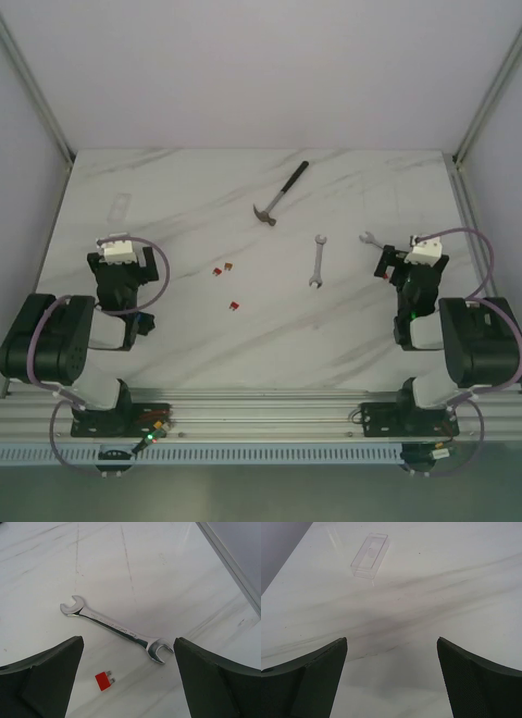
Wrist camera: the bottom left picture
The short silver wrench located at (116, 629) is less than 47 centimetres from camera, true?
yep
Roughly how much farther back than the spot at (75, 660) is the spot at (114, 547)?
around 18 centimetres
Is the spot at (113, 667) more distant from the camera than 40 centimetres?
nope
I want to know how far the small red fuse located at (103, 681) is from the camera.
around 19 centimetres
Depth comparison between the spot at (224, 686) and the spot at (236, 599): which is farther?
the spot at (236, 599)
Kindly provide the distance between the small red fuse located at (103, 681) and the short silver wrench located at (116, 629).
around 7 centimetres
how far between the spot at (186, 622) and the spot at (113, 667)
around 12 centimetres
